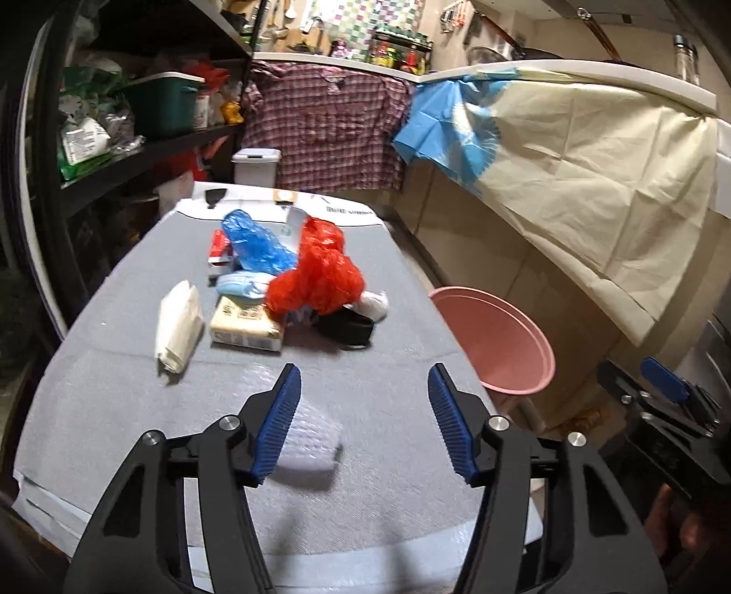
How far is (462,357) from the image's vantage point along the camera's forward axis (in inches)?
11.11

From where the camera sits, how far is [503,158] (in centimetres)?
56.1

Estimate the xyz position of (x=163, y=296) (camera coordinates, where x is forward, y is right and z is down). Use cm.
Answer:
(27.9, -24.8, -0.2)

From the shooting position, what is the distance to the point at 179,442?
2.61 inches

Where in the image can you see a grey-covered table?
(114, 393)

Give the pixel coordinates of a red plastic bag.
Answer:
[320, 277]

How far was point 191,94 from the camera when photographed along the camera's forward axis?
48.3cm

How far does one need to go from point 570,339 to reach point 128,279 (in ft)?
2.444

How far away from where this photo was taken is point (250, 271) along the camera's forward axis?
305 mm

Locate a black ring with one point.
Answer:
(347, 329)

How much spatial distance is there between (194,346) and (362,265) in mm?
269

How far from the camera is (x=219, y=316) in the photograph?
9.78 inches

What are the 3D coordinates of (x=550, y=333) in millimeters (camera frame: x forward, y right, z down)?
(494, 386, 75)

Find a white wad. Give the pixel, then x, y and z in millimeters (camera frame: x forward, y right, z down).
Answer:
(375,304), at (319, 11, 8)

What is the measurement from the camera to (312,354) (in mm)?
270

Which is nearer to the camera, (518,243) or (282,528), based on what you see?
(282,528)

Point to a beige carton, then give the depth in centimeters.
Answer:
[247, 327], 24.7 centimeters

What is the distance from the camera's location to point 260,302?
27.7 cm

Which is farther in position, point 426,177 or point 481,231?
point 426,177

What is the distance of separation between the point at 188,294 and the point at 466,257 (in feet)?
2.514

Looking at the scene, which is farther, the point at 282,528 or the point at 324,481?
the point at 324,481

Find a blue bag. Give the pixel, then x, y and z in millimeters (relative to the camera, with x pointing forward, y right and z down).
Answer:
(258, 245), at (303, -123, -61)

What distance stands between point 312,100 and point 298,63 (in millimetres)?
209
